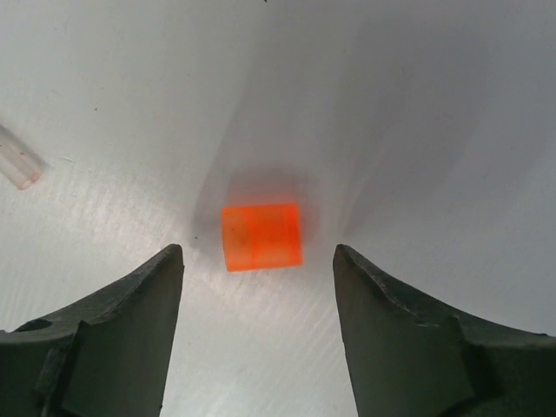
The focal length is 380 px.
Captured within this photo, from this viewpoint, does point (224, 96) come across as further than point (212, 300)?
Yes

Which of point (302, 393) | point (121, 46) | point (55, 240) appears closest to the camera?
point (121, 46)

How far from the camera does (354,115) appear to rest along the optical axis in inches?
5.66

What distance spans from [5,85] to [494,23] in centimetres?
18.4

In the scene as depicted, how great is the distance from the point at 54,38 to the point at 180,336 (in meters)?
0.13

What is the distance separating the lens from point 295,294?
0.17 metres

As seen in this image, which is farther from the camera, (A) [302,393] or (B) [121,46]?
(A) [302,393]

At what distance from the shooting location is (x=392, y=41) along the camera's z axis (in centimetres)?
13.6

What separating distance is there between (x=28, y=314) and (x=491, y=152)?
0.21 metres

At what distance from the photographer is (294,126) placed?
14.5 cm

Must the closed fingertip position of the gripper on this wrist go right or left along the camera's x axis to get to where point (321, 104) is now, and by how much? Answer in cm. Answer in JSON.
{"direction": "right", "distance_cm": 2.4}

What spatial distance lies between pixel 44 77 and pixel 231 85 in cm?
7.3

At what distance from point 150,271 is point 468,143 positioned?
0.12m

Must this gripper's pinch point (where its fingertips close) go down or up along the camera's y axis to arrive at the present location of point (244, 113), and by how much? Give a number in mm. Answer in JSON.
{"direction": "up", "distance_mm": 54}

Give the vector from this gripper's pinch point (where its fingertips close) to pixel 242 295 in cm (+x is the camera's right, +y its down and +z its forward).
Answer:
(-0.8, 2.2, 1.6)

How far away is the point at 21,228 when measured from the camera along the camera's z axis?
158 millimetres

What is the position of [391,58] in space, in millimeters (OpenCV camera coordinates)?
(41, -55, 138)

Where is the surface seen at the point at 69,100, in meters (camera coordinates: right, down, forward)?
(-0.082, -0.042, 0.143)

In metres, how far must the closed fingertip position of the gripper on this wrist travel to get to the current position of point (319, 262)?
0.03

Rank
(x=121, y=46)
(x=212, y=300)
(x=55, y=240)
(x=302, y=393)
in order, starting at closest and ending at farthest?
1. (x=212, y=300)
2. (x=121, y=46)
3. (x=55, y=240)
4. (x=302, y=393)

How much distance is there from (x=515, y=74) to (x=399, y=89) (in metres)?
0.04

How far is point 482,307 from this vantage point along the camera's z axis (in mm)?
166

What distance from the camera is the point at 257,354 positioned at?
17.5 centimetres

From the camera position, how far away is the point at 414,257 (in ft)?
0.53

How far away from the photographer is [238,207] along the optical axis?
0.15 m

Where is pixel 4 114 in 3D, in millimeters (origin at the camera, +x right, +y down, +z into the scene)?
(-109, -38, 144)

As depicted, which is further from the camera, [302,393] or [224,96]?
[302,393]
